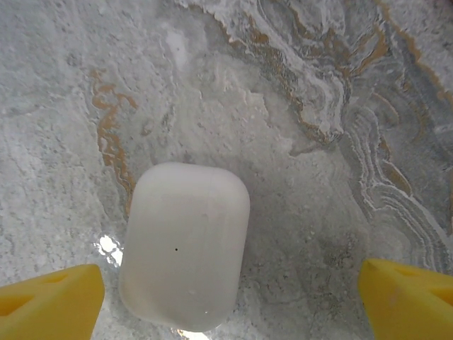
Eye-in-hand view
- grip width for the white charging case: 4 centimetres
